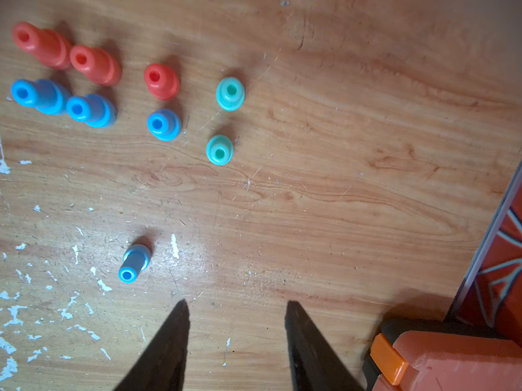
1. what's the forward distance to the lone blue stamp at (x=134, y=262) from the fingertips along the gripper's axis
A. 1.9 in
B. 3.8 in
B.
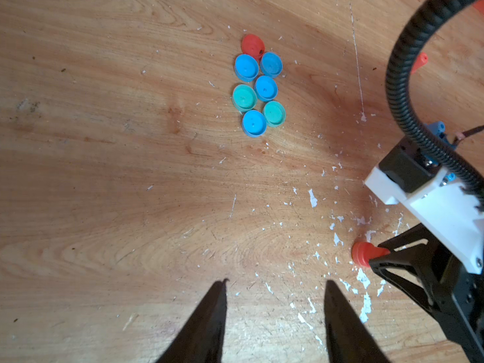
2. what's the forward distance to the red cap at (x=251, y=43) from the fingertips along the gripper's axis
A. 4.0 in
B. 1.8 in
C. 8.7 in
C.
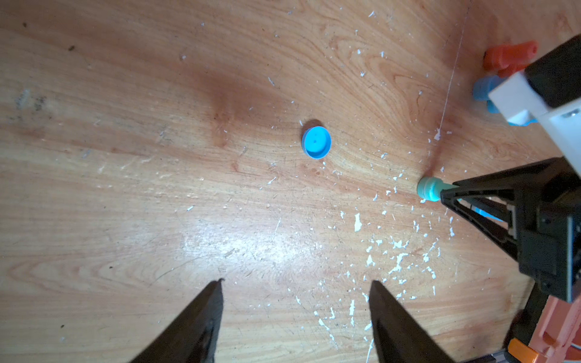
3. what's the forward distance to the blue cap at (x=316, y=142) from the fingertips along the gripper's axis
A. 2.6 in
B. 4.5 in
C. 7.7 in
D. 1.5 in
B.
